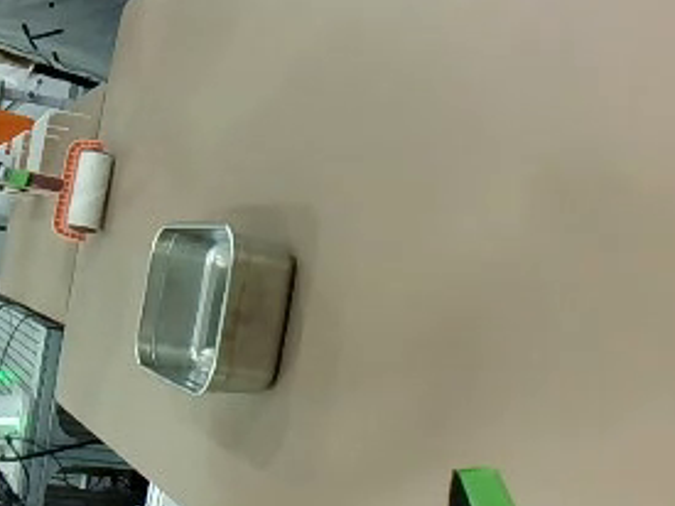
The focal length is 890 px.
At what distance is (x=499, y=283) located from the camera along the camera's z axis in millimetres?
458

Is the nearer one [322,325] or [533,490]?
[533,490]

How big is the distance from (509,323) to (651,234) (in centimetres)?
9.7

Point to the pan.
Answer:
(212,308)

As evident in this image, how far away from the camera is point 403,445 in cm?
50.1

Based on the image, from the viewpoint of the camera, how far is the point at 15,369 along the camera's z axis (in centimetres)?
240.3

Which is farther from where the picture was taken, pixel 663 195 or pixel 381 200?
pixel 381 200

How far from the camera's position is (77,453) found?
2297 mm

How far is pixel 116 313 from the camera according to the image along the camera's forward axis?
1.007 meters

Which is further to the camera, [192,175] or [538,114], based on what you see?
[192,175]

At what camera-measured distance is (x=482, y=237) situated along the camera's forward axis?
476 millimetres

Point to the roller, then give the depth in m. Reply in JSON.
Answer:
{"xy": [79, 190], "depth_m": 1.108}

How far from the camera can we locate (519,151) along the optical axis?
1.517 ft

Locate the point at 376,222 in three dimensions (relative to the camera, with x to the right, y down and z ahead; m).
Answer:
(0.026, -0.020, 0.570)

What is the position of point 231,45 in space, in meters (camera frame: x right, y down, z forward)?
(-0.099, -0.200, 0.838)

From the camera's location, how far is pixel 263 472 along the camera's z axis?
0.635 m

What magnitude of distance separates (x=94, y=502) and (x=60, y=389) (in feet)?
4.863

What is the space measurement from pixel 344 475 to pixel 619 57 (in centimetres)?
29.9

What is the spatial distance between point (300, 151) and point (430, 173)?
0.172 m
